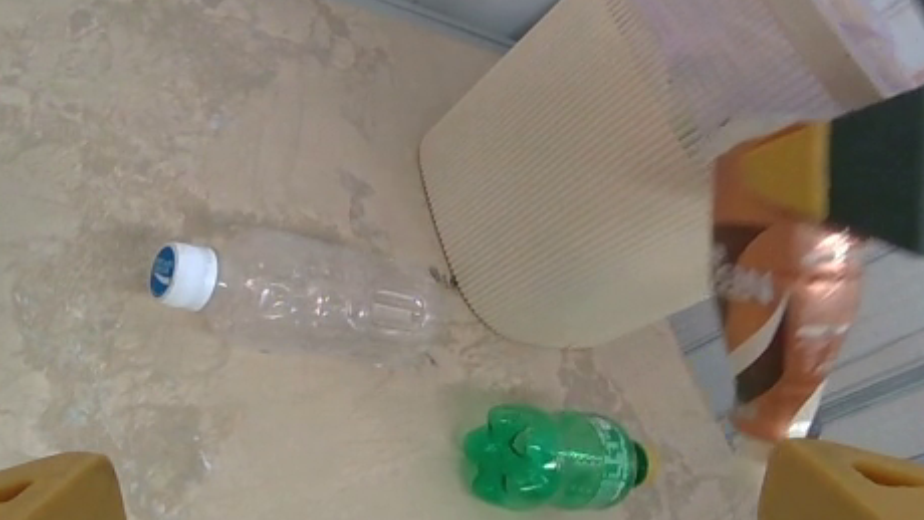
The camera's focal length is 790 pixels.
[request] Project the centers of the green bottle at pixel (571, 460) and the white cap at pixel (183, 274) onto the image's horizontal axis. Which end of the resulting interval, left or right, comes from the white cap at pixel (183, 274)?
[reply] left
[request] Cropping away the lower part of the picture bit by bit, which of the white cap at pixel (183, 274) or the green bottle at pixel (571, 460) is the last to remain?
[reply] the white cap
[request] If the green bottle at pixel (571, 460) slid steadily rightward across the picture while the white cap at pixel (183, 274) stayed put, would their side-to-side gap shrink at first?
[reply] no
